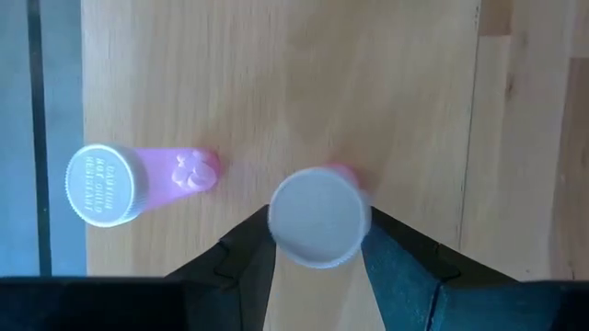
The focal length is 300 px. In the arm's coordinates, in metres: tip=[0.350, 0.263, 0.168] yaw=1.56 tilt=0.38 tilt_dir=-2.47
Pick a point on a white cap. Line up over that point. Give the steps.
White cap: pixel (317, 221)
Spot straight below the gripper: (324, 219)
Error right in the picture ≈ 0.002 m
Error up in the picture ≈ 0.005 m
Picture right, in the arm's axes = (cos(yaw), sin(yaw)) = (cos(1.56), sin(1.56)) = (0.011, 1.000)
Picture up, in the arm's axes = (-sin(yaw), cos(yaw)) = (-1.000, 0.011)
Move = error right × picture right + error up × picture up = 0.002 × (0.011, 1.000) + 0.005 × (-1.000, 0.011) = (-0.005, 0.002) m
Target = tip + move = (0.350, 0.263) + (-0.005, 0.002) = (0.345, 0.265) m
Length of the move = √((-0.005)² + 0.002²) = 0.005 m
Already lined up (within 0.02 m)? 0.005 < 0.02, so yes
